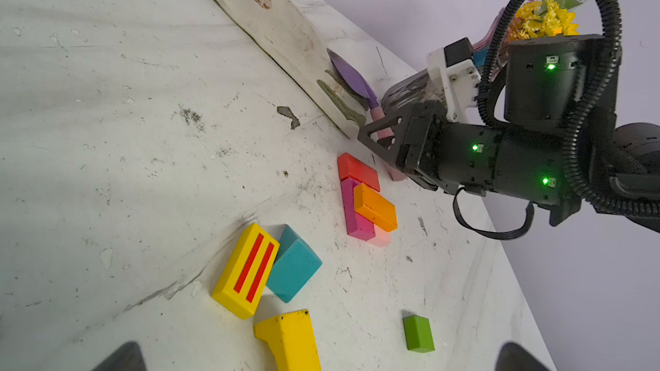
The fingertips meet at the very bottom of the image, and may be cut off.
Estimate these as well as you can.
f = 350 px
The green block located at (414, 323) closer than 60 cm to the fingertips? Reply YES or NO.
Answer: YES
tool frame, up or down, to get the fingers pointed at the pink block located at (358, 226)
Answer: In the end effector's frame, pointing straight at the pink block located at (358, 226) requires the gripper to move down.
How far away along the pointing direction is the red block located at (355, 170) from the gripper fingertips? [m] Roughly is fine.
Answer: Something like 0.30 m.
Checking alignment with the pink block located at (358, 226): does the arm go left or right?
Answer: Hmm, right.
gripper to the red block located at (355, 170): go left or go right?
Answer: Right, I think.
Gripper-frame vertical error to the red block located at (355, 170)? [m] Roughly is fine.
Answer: The TCP, moving up or down in the gripper's frame to center on the red block located at (355, 170), needs to go 0.10 m down.
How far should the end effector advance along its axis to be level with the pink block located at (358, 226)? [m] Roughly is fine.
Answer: Around 0.24 m forward.
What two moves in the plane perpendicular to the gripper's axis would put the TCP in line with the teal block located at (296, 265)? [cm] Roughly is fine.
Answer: It's 2 cm to the left and 10 cm down.
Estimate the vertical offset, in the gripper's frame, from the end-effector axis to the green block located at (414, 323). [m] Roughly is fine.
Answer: The gripper should go 0.21 m down.
